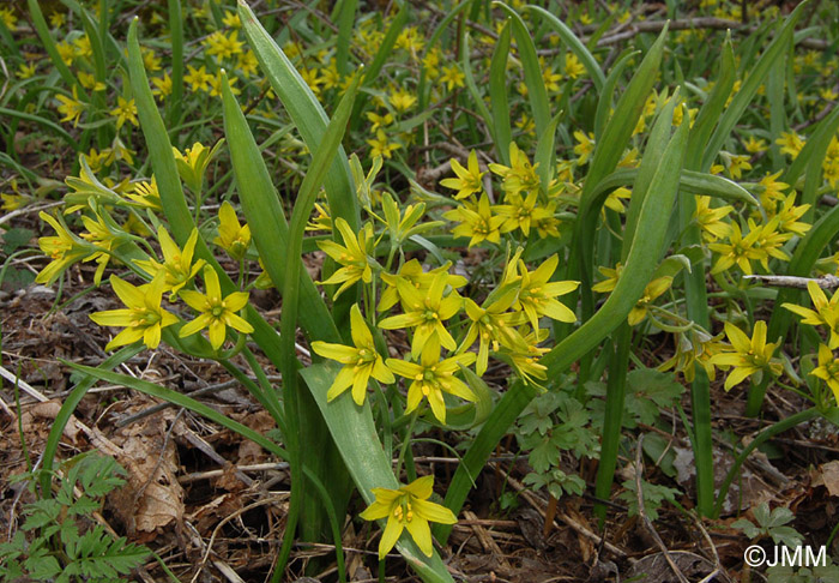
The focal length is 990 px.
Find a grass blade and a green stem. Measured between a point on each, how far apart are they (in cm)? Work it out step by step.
Grass blade: at (500, 95), depth: about 35.9 cm
Green stem: at (614, 416), depth: about 30.4 cm
Offset in the image plane: about 11.3 cm
Depth offset = 35.9 - 30.4 = 5.5 cm
Total distance = sqrt(offset in the image plane^2 + depth offset^2) = sqrt(11.3^2 + 5.5^2) = 12.6 cm
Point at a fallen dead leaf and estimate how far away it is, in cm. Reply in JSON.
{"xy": [149, 478], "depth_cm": 30.9}
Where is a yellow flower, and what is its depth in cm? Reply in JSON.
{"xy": [355, 360], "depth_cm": 24.8}
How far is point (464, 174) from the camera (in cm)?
33.1
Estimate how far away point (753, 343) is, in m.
0.29
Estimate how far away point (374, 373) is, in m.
0.24
